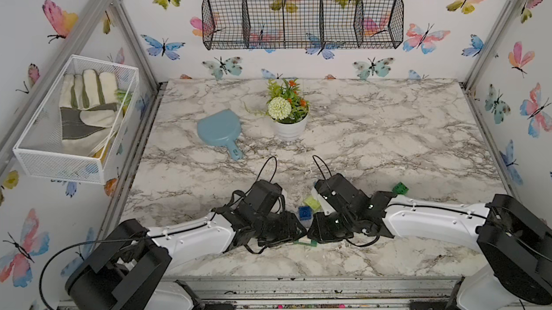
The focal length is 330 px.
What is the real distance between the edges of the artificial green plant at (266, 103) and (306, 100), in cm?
13.6
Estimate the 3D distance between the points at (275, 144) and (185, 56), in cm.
45.9
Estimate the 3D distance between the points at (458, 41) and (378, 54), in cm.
26.4
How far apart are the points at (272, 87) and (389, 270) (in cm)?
59.0
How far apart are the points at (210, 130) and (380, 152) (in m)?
0.563
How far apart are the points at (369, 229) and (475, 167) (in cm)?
57.0
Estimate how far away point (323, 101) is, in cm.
119.4
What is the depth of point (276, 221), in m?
0.774
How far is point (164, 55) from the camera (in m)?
1.167
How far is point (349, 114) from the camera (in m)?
1.155
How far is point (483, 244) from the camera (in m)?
0.448
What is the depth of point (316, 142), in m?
1.078
